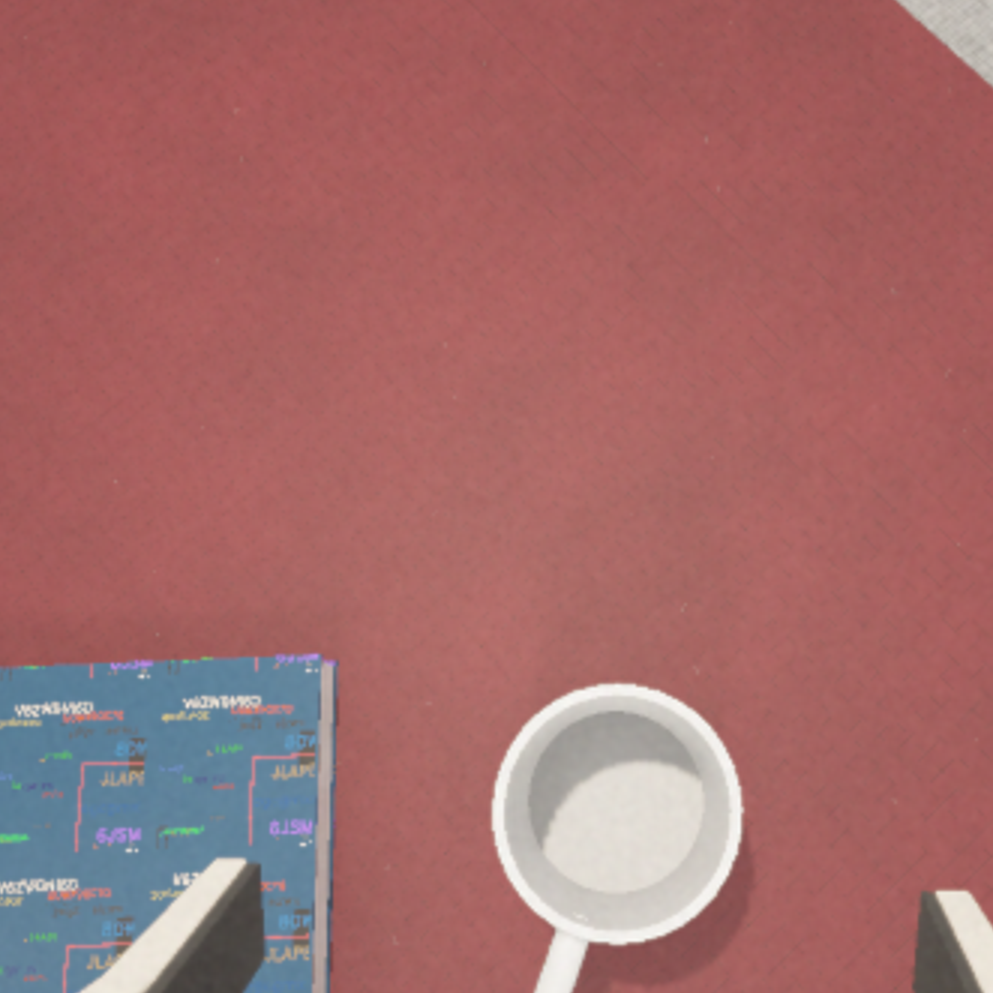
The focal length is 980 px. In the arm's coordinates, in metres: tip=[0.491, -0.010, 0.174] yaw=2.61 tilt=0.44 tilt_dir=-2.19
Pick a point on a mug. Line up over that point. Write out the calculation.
Mug: pixel (613, 823)
Where the gripper would land: (599, 833)
Offset right in the image ≈ 0.005 m
Offset up in the image ≈ 0.004 m
Image right, in the arm's axes = (cos(yaw), sin(yaw)) = (cos(2.61), sin(2.61)) = (-0.862, 0.507)
Image up, in the arm's axes = (-sin(yaw), cos(yaw)) = (-0.507, -0.862)
Move = offset right × image right + offset up × image up = 0.005 × (-0.862, 0.507) + 0.004 × (-0.507, -0.862) = (-0.006, -0.001) m
Goal = tip + move = (0.491, -0.010) + (-0.006, -0.001) = (0.485, -0.011) m
Distance to move = √((-0.006)² + (-0.001)²) = 0.006 m
Lined up before the move (within 0.02 m)? 0.006 < 0.02, so yes
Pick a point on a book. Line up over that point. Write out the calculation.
Book: pixel (103, 850)
Where the gripper would land: (599, 833)
Offset right in the image ≈ -0.175 m
Offset up in the image ≈ -0.010 m
Image right, in the arm's axes = (cos(yaw), sin(yaw)) = (cos(2.61), sin(2.61)) = (-0.862, 0.507)
Image up, in the arm's axes = (-sin(yaw), cos(yaw)) = (-0.507, -0.862)
Move = offset right × image right + offset up × image up = -0.175 × (-0.862, 0.507) + (-0.010) × (-0.507, -0.862) = (0.156, -0.080) m
Goal = tip + move = (0.491, -0.010) + (0.156, -0.080) = (0.647, -0.090) m
Distance to move = √(0.156² + (-0.080)²) = 0.175 m
Lined up before the move (within 0.02 m)? 0.175 ≥ 0.02, so no
